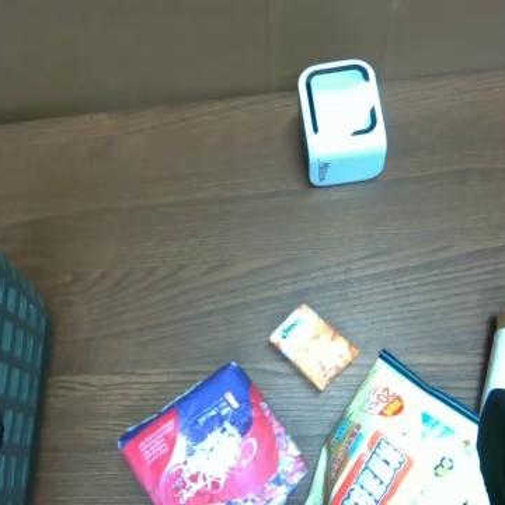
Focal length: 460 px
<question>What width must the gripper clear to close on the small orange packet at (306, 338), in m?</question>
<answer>0.051</answer>
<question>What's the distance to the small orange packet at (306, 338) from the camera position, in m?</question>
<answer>0.461</answer>
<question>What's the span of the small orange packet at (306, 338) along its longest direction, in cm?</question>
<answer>7.4</answer>
